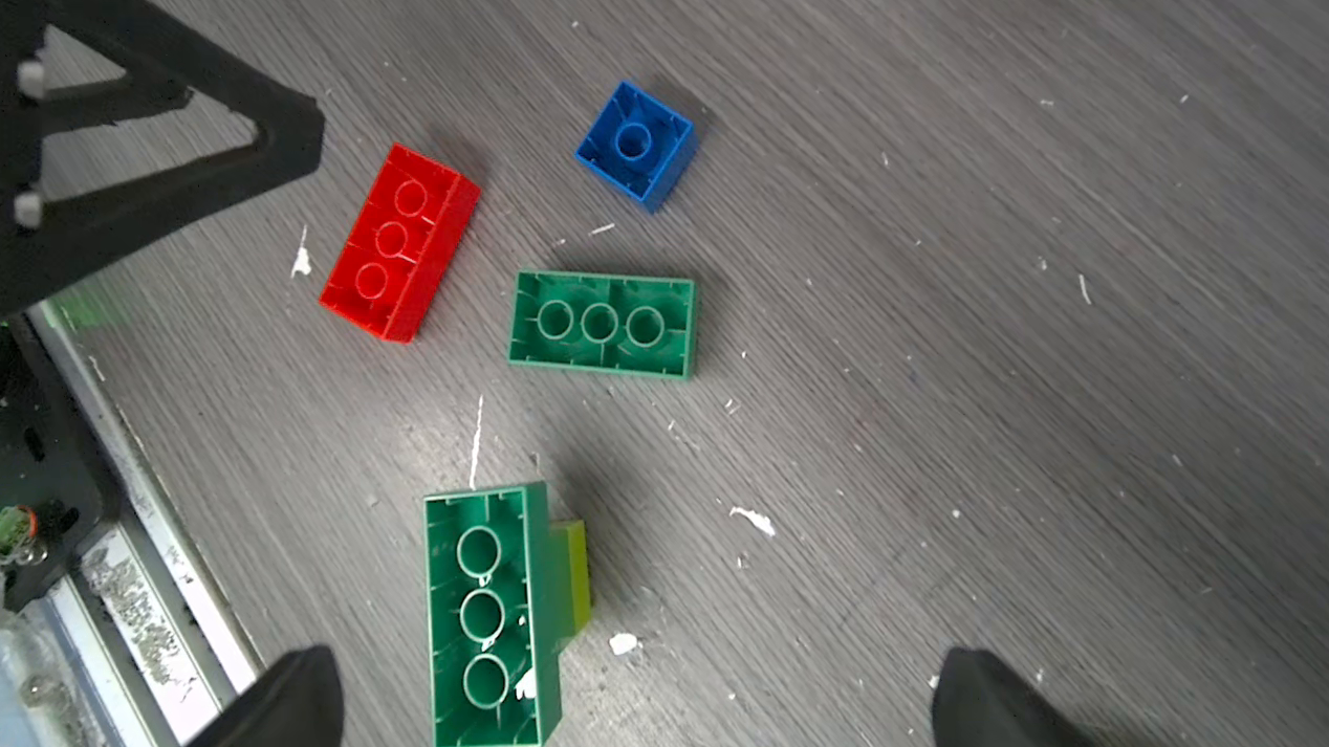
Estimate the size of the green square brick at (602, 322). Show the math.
True span ≈ 6.4 cm
Opposite edges: (513, 316), (693, 330)
Apparent span = √((693 - 513)² + (330 - 316)²) = 181 px
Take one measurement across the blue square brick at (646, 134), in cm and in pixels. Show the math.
True span ≈ 3.3 cm
Opposite edges: (613, 185), (665, 106)
Apparent span = √((665 - 613)² + (185 - 106)²) = 95 px
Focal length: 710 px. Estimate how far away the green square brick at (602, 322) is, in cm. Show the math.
Distance = focal length × true span / apparent span = 710 × 6.4 / 181 = 25.1 cm
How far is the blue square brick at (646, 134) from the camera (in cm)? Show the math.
Distance = focal length × true span / apparent span = 710 × 3.3 / 95 = 24.7 cm
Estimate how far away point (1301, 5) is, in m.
0.233
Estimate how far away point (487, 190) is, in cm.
28.1
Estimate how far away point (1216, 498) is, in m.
0.217
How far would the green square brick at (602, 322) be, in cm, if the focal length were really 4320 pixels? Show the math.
Distance = focal length × true span / apparent span = 4320 × 6.4 / 181 = 152.8 cm
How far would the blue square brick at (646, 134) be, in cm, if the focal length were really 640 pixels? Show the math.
Distance = focal length × true span / apparent span = 640 × 3.3 / 95 = 22.2 cm
